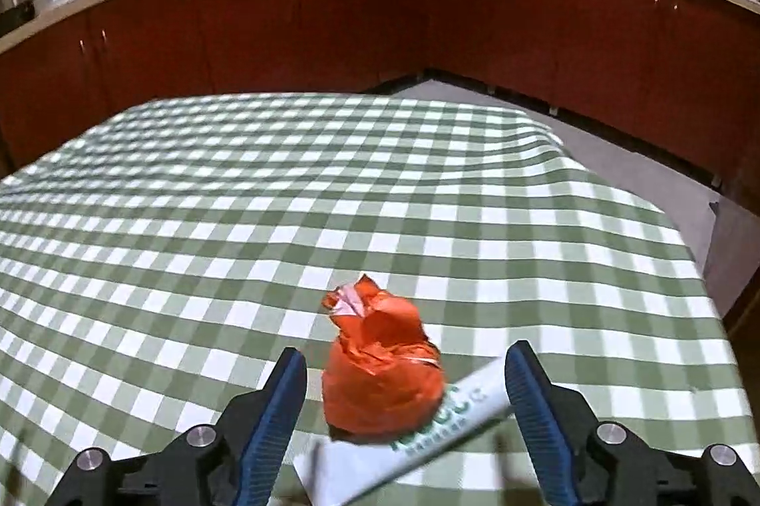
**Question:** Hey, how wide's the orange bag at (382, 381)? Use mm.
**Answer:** Approximately 36 mm

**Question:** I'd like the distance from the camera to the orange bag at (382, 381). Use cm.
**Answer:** Approximately 12.1 cm

